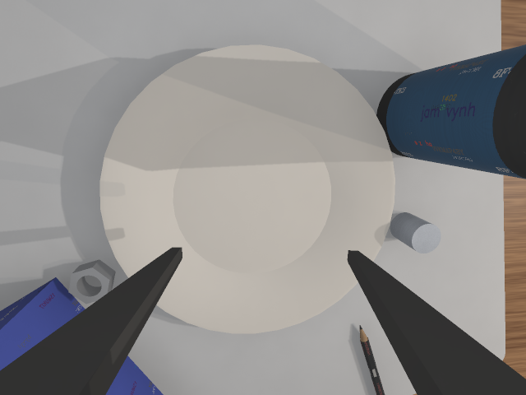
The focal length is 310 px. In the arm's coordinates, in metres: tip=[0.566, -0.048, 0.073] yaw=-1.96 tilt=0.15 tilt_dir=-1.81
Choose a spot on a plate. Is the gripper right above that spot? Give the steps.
Plate: at (248, 187)
Going straight down, the gripper lands at: (249, 211)
Offset right in the image ≈ -0.001 m
Offset up in the image ≈ 0.019 m
Image right, in the arm's axes = (cos(yaw), sin(yaw)) = (cos(-1.96), sin(-1.96)) = (-0.379, -0.925)
Image up, in the arm's axes = (-sin(yaw), cos(yaw)) = (0.925, -0.379)
Move = offset right · image right + offset up · image up = -0.001 · (-0.379, -0.925) + 0.019 · (0.925, -0.379) = (0.018, -0.006) m
Goal = tip + move = (0.566, -0.048) + (0.018, -0.006) = (0.584, -0.054) m
Length of the move = √(0.018² + (-0.006)²) = 0.019 m
Lined up (within 0.02 m)? 0.019 < 0.02, so yes
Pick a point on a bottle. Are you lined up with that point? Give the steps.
Bottle: at (462, 113)
Going straight down, the gripper lands at: (249, 211)
Offset right in the image ≈ 0.097 m
Offset up in the image ≈ 0.071 m
Image right, in the arm's axes = (cos(yaw), sin(yaw)) = (cos(-1.96), sin(-1.96)) = (-0.379, -0.925)
Image up, in the arm's axes = (-sin(yaw), cos(yaw)) = (0.925, -0.379)
Move = offset right · image right + offset up · image up = 0.097 · (-0.379, -0.925) + 0.071 · (0.925, -0.379) = (0.029, -0.117) m
Goal = tip + move = (0.566, -0.048) + (0.029, -0.117) = (0.595, -0.165) m
Length of the move = √(0.029² + (-0.117)²) = 0.121 m
Lined up (within 0.02 m)? 0.121 ≥ 0.02, so no
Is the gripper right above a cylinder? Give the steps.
Cylinder: at (415, 232)
Going straight down, the gripper lands at: (249, 211)
Offset right in the image ≈ 0.122 m
Offset up in the image ≈ -0.012 m
Image right, in the arm's axes = (cos(yaw), sin(yaw)) = (cos(-1.96), sin(-1.96)) = (-0.379, -0.925)
Image up, in the arm's axes = (-sin(yaw), cos(yaw)) = (0.925, -0.379)
Move = offset right · image right + offset up · image up = 0.122 · (-0.379, -0.925) + (-0.012) · (0.925, -0.379) = (-0.057, -0.108) m
Goal = tip + move = (0.566, -0.048) + (-0.057, -0.108) = (0.509, -0.156) m
Length of the move = √((-0.057)² + (-0.108)²) = 0.122 m
Lined up (within 0.02 m)? 0.122 ≥ 0.02, so no
